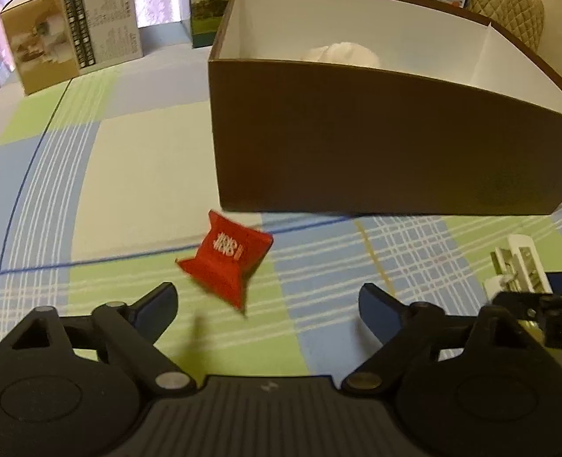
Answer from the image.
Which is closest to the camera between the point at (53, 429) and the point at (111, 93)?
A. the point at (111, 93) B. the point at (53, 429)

B. the point at (53, 429)

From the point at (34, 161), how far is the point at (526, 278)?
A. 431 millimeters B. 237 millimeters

A. 431 millimeters

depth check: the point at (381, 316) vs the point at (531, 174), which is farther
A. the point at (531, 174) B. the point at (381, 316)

A. the point at (531, 174)

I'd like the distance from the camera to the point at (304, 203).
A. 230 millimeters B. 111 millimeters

A. 230 millimeters

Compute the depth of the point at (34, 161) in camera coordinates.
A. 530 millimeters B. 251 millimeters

B. 251 millimeters

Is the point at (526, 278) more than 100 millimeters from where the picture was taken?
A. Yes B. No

A. Yes

